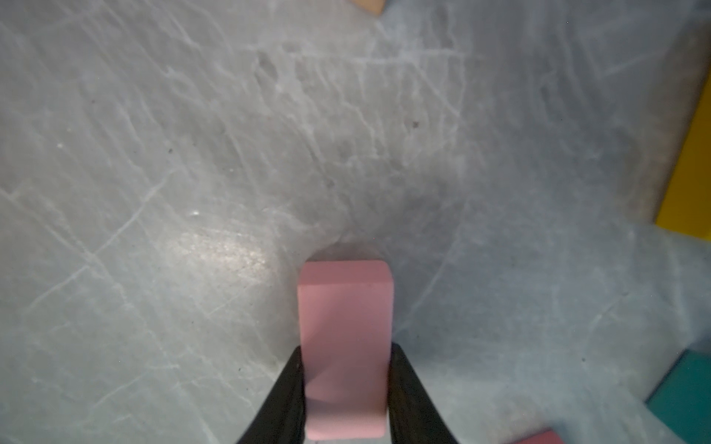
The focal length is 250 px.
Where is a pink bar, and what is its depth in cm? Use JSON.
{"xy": [346, 290], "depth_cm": 7.6}
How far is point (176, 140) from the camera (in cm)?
7.6
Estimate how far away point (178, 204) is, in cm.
8.2
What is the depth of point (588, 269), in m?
0.093
